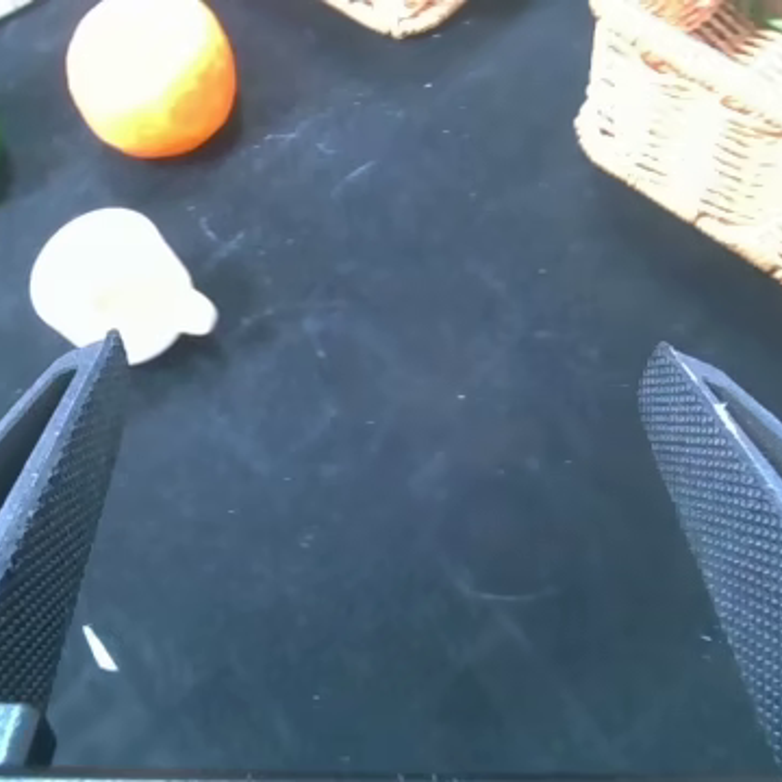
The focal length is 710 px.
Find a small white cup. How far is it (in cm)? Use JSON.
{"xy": [111, 281], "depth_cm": 26.9}
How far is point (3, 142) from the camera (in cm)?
36.9
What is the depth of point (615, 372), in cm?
24.9
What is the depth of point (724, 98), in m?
0.210
